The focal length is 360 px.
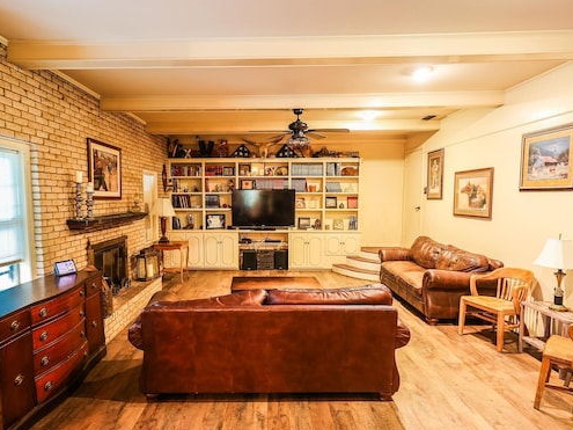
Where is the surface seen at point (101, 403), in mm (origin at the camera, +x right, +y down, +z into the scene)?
(-1366, 1390, 2467)

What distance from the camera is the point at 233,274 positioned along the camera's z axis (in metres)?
6.80

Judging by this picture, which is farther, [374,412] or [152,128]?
[152,128]

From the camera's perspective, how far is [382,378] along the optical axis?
2.63 meters

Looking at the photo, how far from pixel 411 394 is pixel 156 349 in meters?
1.96

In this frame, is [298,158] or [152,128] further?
[298,158]

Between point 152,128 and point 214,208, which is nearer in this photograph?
point 152,128

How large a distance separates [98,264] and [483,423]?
12.9ft

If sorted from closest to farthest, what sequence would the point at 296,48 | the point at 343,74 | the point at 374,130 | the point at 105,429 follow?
the point at 105,429
the point at 296,48
the point at 343,74
the point at 374,130

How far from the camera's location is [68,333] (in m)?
2.52

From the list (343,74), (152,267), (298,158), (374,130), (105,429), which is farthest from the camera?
(298,158)

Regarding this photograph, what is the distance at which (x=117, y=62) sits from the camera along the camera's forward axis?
9.24 feet

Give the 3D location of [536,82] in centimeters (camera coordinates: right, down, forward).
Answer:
(260, -138, 407)

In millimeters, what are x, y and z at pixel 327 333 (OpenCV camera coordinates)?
(278, 838, 2539)

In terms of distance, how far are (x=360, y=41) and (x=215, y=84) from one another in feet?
5.56

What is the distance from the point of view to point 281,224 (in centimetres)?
707

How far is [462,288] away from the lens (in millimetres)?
4296

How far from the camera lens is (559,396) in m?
2.85

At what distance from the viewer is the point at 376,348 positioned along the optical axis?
2590 mm

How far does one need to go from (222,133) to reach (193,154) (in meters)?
0.93

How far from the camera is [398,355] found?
11.6 feet

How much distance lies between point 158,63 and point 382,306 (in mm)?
2561

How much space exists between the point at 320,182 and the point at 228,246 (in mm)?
2270
